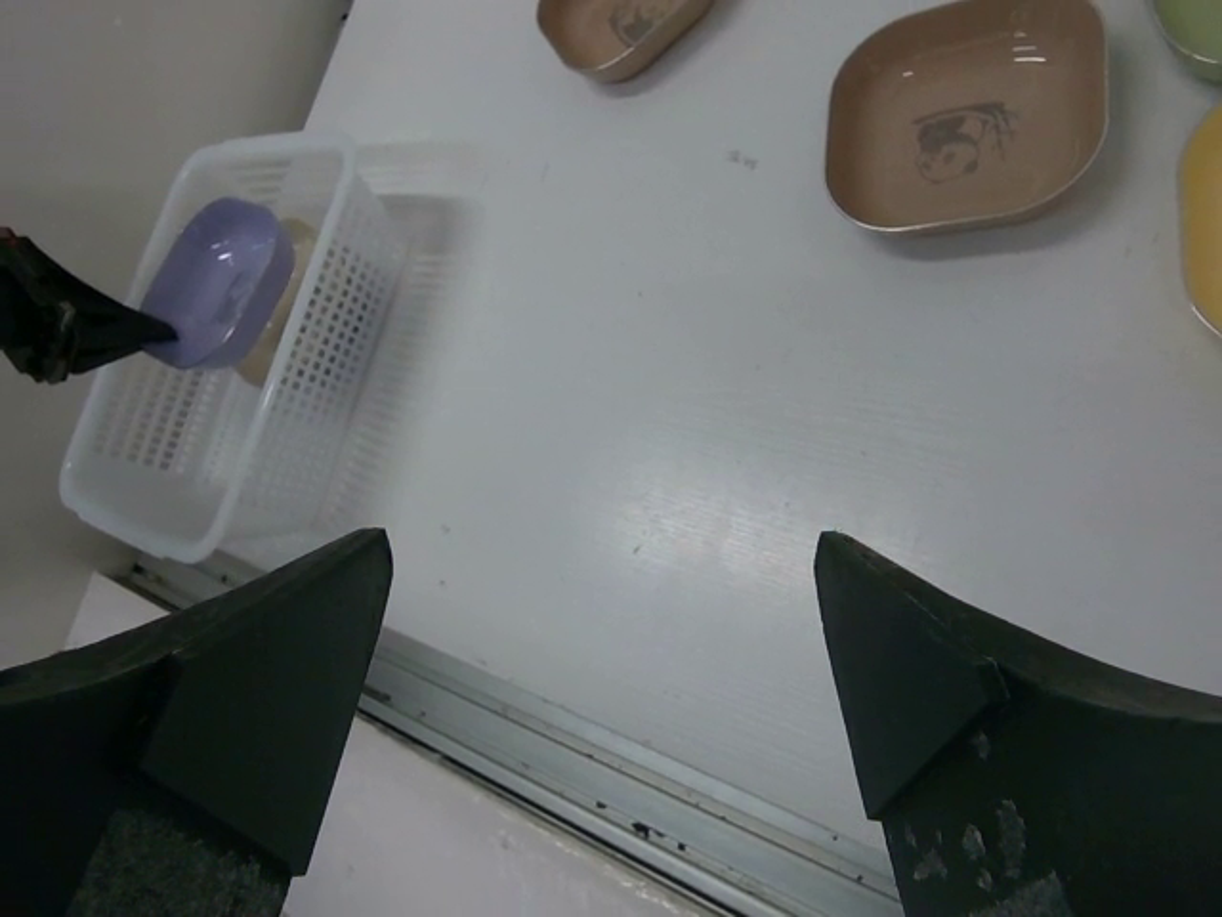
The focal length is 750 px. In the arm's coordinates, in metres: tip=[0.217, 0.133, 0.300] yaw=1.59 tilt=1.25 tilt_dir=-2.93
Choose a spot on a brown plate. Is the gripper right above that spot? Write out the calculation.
Brown plate: at (969, 109)
Where the gripper would land: (898, 645)
Gap right in the image: about 0.077 m
Gap up in the image: about 0.304 m
Image right, in the arm's axes = (cos(yaw), sin(yaw)) = (cos(1.59), sin(1.59)) = (-0.019, 1.000)
Image up, in the arm's axes = (-sin(yaw), cos(yaw)) = (-1.000, -0.019)
Move = gap right * image right + gap up * image up = 0.077 * (-0.019, 1.000) + 0.304 * (-1.000, -0.019) = (-0.305, 0.071) m
New position = tip + move = (0.217, 0.133) + (-0.305, 0.071) = (-0.088, 0.204) m
Length of the move = sqrt((-0.305)^2 + 0.071^2) = 0.313 m
Lined up (within 0.02 m)? 0.313 >= 0.02, so no
